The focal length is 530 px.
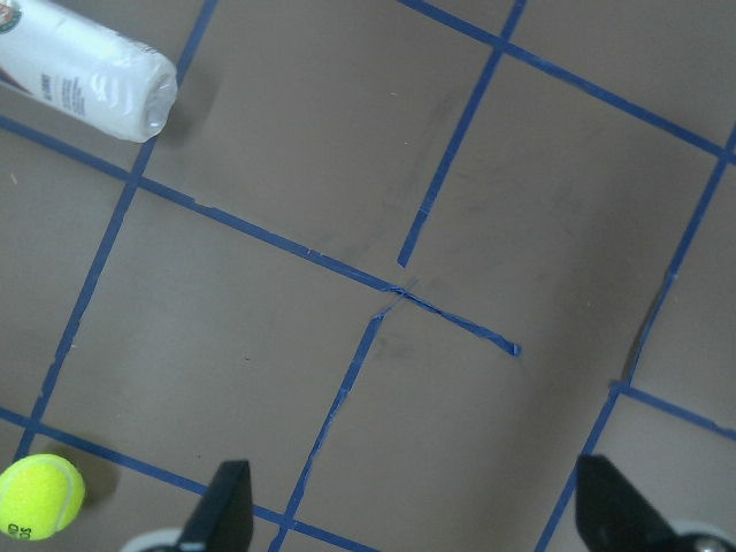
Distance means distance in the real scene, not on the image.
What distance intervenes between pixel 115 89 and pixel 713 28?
51.0 centimetres

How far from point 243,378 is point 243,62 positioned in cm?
27.8

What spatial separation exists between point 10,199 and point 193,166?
0.523 ft

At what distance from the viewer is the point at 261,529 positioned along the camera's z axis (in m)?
0.50

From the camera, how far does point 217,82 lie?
1.505 feet

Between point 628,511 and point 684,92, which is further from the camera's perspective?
point 684,92

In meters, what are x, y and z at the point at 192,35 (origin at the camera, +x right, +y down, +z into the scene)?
(-0.151, -0.207, 0.454)

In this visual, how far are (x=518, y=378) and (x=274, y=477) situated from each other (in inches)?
9.63

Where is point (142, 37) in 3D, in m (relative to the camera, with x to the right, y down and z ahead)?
(-0.193, -0.204, 0.452)

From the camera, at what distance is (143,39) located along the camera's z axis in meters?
0.45

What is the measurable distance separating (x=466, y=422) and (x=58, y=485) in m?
0.35

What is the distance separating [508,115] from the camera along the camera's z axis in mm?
474

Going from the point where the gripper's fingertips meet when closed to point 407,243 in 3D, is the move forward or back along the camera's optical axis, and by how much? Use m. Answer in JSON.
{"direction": "forward", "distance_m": 0.320}

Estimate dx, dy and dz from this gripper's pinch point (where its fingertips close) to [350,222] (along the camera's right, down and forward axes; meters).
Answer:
(-0.029, -0.107, 0.315)

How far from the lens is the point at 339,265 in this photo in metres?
0.48

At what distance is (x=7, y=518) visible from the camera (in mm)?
419

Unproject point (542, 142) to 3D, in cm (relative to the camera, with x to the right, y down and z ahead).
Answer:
(15.5, -12.2, 47.8)

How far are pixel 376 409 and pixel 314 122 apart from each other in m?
0.27

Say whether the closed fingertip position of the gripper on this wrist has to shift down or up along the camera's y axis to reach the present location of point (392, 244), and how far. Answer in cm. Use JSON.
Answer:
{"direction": "up", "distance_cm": 8.8}

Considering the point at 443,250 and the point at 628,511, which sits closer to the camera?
the point at 628,511

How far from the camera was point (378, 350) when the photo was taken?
488mm

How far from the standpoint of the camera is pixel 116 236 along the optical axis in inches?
18.36

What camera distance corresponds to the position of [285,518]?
0.50 meters

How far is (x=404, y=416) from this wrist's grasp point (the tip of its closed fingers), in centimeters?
34.3

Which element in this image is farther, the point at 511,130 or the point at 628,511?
the point at 511,130
